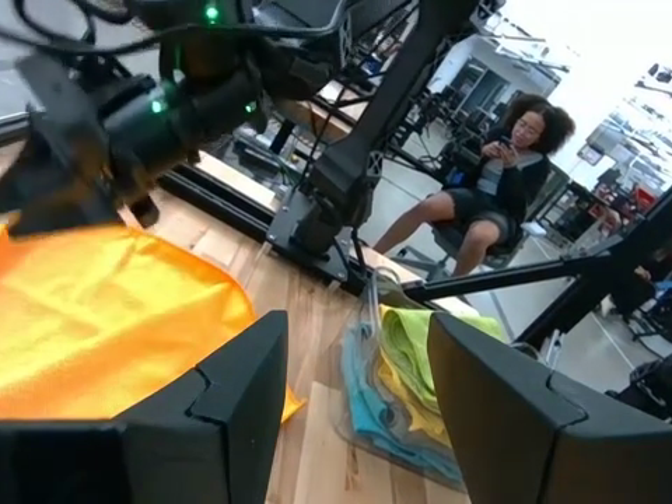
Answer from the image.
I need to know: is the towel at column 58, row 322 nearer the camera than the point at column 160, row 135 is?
nope
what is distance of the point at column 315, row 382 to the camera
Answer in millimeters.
457 mm, roughly.
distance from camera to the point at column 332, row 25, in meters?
0.304 m, roughly.
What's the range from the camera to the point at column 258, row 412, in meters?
Roughly 0.074 m.
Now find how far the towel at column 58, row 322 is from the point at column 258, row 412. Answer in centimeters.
Close to 33.6 cm.
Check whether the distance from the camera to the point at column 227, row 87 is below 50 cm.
yep
